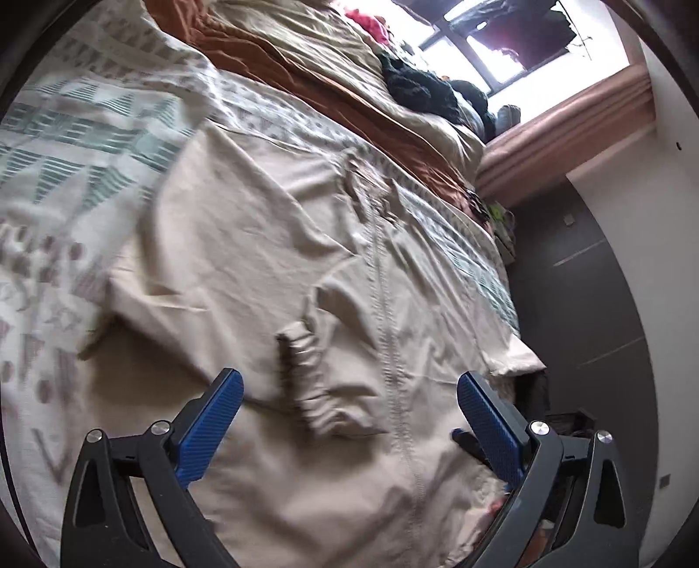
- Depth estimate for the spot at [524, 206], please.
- 1.729 metres
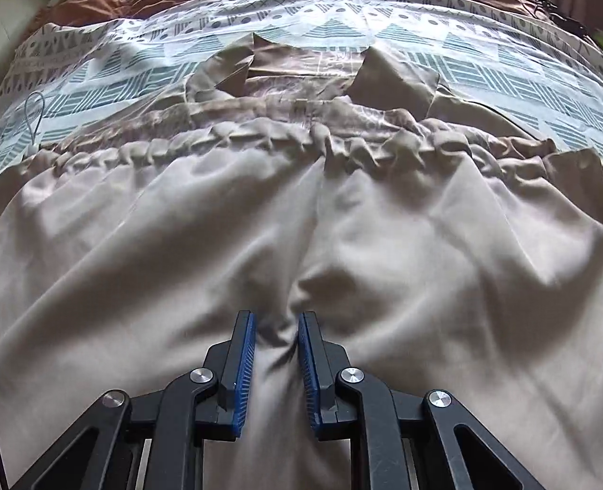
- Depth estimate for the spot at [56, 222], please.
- 0.139 metres
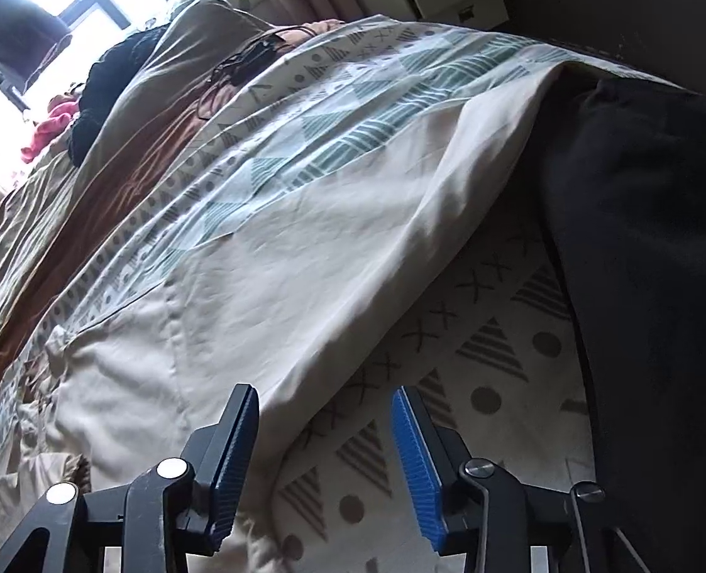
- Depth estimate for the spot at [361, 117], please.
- 0.361 metres
